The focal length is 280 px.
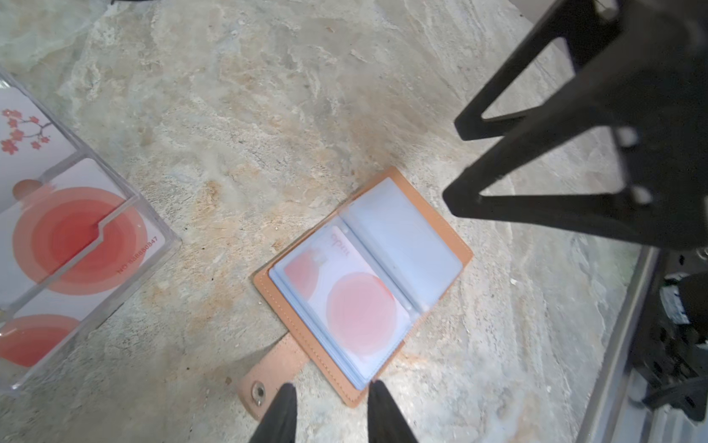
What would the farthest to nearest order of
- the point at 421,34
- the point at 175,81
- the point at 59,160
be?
1. the point at 421,34
2. the point at 175,81
3. the point at 59,160

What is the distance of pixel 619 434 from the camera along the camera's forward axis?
24.0cm

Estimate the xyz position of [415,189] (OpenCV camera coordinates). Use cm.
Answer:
(5.4, -2.6, 25.8)

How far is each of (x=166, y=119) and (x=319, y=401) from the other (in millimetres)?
216

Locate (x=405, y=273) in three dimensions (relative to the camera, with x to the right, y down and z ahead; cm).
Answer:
(3.9, 3.9, 22.3)

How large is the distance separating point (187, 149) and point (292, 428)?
194mm

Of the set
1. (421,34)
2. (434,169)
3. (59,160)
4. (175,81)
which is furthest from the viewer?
(421,34)

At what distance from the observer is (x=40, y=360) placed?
13.3 cm

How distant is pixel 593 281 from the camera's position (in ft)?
0.976

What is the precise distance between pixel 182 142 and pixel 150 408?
0.530 feet

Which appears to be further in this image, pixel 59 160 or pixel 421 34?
pixel 421 34

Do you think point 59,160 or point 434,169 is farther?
point 434,169

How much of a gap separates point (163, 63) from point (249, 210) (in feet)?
0.462

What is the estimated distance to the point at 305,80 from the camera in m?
0.268

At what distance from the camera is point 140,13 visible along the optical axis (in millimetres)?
235

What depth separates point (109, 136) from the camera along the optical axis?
187 mm

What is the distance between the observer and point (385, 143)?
271mm

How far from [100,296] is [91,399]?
0.050 meters

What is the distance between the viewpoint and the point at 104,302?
152mm

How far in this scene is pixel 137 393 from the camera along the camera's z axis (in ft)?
0.467

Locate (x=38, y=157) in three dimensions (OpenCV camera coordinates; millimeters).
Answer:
(-154, -29, 127)

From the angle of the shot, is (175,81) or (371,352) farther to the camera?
(175,81)

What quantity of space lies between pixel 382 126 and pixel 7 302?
275 millimetres
